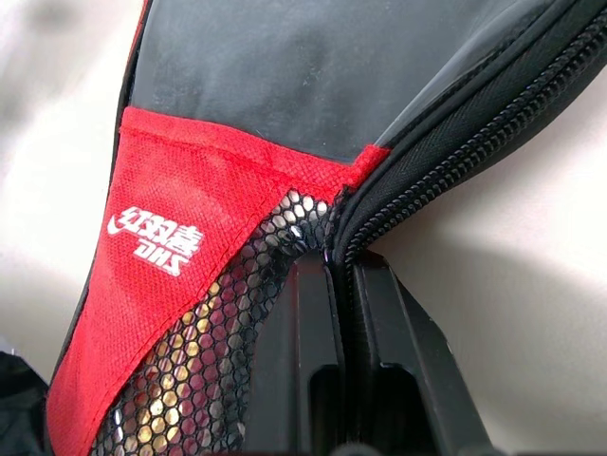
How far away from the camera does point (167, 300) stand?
0.103 meters

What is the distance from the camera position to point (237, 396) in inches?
3.60

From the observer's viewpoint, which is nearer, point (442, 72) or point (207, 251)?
point (442, 72)

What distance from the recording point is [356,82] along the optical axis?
103 millimetres

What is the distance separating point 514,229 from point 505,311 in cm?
1.9

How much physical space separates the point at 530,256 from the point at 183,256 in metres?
0.089

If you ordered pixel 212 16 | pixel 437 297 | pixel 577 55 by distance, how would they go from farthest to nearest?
pixel 212 16 → pixel 437 297 → pixel 577 55

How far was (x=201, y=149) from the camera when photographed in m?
0.118

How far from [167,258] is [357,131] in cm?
6.5

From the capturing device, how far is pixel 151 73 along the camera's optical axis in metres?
0.146

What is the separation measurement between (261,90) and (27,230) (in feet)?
0.557

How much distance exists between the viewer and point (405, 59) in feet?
0.318

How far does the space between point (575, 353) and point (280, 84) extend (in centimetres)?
10.2

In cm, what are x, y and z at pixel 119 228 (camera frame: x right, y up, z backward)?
(-6.1, 0.0, -12.6)

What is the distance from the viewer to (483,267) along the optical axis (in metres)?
0.089

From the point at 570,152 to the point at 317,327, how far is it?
0.071 meters

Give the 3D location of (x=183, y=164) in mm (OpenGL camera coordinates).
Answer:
(-37, 21, -120)

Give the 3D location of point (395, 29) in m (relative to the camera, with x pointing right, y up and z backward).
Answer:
(0.026, 0.053, -0.099)

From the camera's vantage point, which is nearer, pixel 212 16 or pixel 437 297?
pixel 437 297

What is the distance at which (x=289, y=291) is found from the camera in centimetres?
7.5

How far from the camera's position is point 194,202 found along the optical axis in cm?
11.1

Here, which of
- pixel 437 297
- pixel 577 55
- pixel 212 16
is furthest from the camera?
pixel 212 16

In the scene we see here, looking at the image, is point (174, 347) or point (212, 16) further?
point (212, 16)
